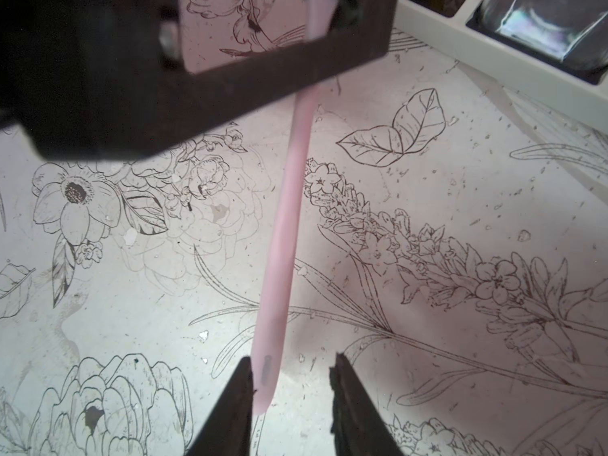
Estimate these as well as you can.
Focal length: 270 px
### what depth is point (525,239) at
15.0 cm

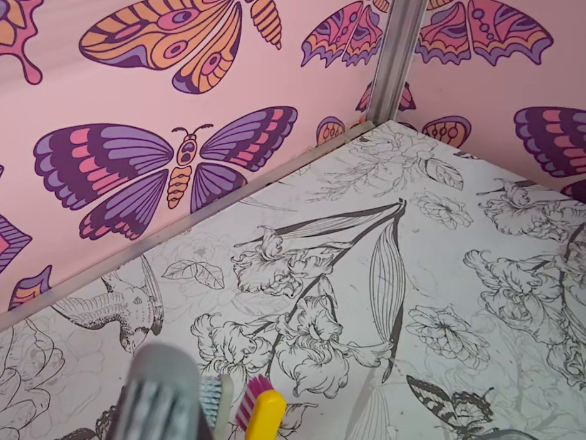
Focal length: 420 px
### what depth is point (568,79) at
62.2 cm

